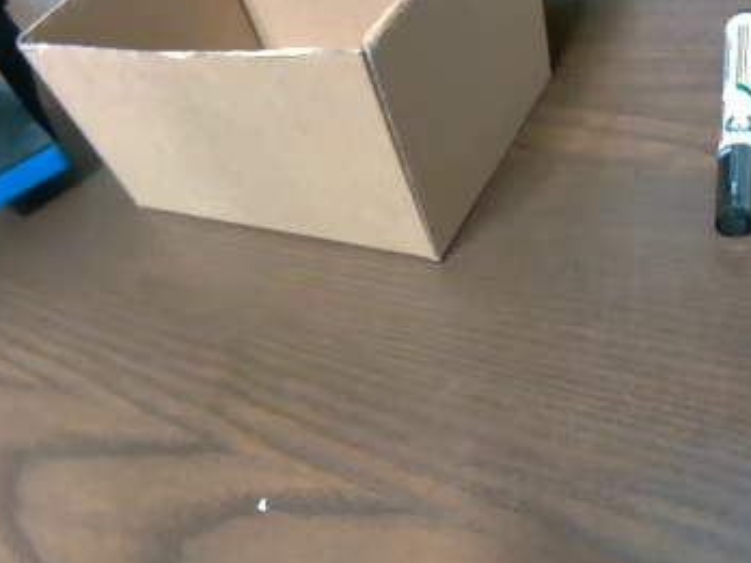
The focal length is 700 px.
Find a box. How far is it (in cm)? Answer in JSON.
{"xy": [290, 106], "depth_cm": 24.9}
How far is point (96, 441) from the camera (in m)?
0.290
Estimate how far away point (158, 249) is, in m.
0.358
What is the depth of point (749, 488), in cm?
20.7
